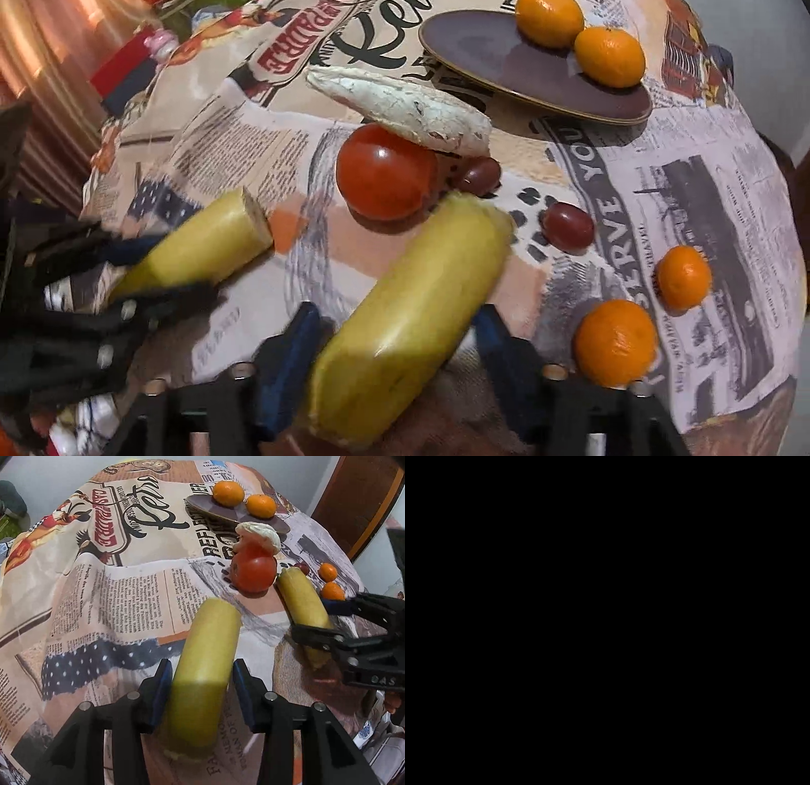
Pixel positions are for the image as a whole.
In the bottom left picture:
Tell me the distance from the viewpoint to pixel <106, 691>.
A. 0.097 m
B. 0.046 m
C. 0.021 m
A.
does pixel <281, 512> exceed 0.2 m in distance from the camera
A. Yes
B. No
A.
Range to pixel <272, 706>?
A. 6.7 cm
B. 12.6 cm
A.
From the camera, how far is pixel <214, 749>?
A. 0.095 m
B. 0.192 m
A.
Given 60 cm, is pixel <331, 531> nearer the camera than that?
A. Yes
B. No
B.
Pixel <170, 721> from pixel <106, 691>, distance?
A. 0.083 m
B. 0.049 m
B.
